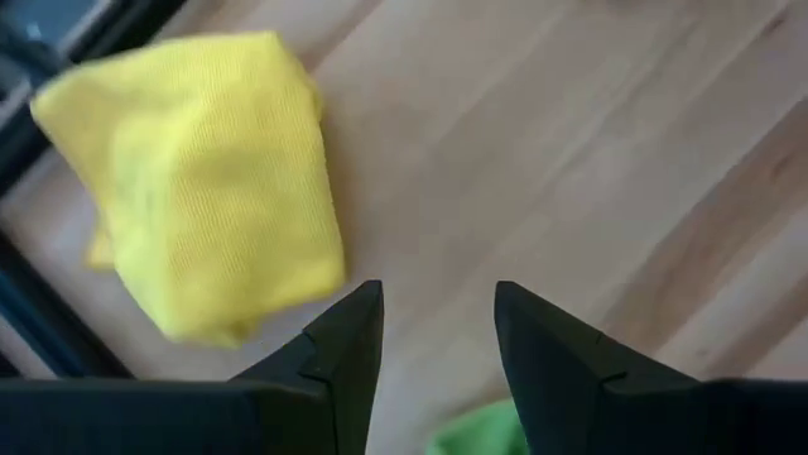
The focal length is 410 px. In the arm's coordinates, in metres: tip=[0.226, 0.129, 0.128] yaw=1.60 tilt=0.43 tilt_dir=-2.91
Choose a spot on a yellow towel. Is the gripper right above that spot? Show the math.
Yellow towel: pixel (178, 120)
Where the gripper would land: (446, 280)
Gap right in the image ≈ -0.143 m
Gap up in the image ≈ 0.087 m
Image right, in the arm's axes = (cos(yaw), sin(yaw)) = (cos(1.60), sin(1.60)) = (-0.029, 1.000)
Image up, in the arm's axes = (-sin(yaw), cos(yaw)) = (-1.000, -0.029)
Move = gap right · image right + gap up · image up = -0.143 · (-0.029, 1.000) + 0.087 · (-1.000, -0.029) = (-0.083, -0.146) m
Target = tip + move = (0.226, 0.129) + (-0.083, -0.146) = (0.143, -0.017) m
Length of the move = √((-0.083)² + (-0.146)²) = 0.168 m
Lined up (within 0.02 m)? 0.168 ≥ 0.02, so no
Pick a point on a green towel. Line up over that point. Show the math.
Green towel: pixel (484, 434)
Where the gripper would land: (446, 280)
Gap right in the image ≈ 0.020 m
Gap up in the image ≈ -0.086 m
Image right, in the arm's axes = (cos(yaw), sin(yaw)) = (cos(1.60), sin(1.60)) = (-0.029, 1.000)
Image up, in the arm's axes = (-sin(yaw), cos(yaw)) = (-1.000, -0.029)
Move = gap right · image right + gap up · image up = 0.020 · (-0.029, 1.000) + (-0.086) · (-1.000, -0.029) = (0.085, 0.022) m
Target = tip + move = (0.226, 0.129) + (0.085, 0.022) = (0.311, 0.151) m
Length of the move = √(0.085² + 0.022²) = 0.088 m
Lined up before moving (within 0.02 m)? 0.088 ≥ 0.02, so no
